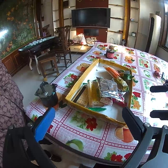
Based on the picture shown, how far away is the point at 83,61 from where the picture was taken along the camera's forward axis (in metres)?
0.458

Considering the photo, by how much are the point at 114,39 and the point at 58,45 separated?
1669 mm

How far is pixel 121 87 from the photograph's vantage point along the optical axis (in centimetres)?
24.4

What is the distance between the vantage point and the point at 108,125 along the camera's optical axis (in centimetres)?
19.0

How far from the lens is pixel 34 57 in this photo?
152.9 centimetres

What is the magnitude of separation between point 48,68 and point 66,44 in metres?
0.714

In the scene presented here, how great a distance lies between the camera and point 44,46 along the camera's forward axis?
54.59 inches

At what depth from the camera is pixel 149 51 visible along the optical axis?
1433 mm

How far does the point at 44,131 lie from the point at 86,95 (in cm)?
19.5

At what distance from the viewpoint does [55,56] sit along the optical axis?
52.25 inches

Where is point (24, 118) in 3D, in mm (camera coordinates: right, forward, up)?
(-229, 216, -128)

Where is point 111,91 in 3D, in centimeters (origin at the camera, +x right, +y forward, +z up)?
(7.4, 20.3, -2.1)

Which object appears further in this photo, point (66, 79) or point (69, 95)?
point (66, 79)

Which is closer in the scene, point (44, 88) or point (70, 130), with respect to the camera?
point (70, 130)

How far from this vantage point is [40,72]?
5.667 ft

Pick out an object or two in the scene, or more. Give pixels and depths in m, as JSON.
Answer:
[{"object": "silver foil snack packet", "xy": [107, 87], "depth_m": 0.216}, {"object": "shallow yellow cardboard tray", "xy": [76, 84], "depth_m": 0.260}]

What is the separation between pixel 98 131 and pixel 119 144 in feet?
0.229

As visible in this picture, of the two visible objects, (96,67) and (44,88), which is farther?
(96,67)
